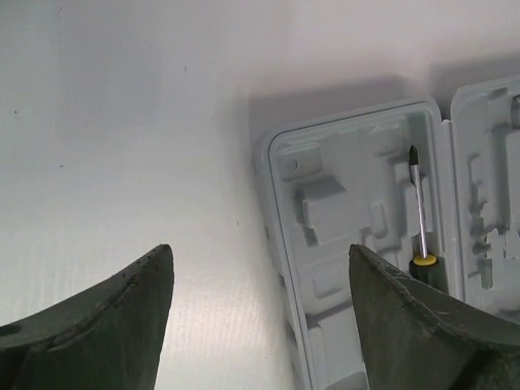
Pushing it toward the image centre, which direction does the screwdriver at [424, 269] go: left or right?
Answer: left
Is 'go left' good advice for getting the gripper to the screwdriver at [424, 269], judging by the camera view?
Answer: no
